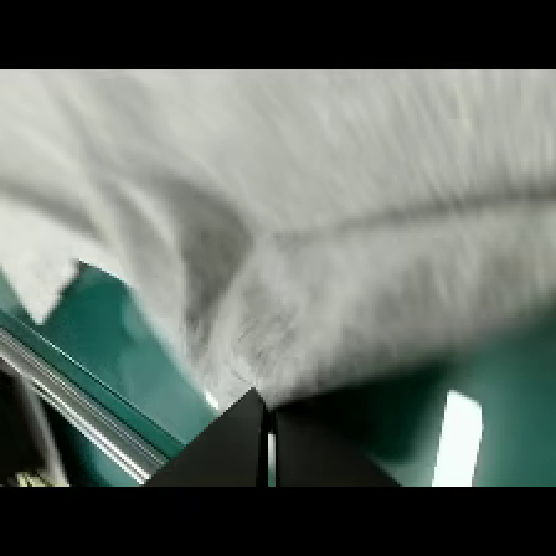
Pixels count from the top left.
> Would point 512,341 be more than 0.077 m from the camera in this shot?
Yes
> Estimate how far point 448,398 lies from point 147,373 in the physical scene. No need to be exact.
Around 0.21 m
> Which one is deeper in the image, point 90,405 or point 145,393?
Point 90,405
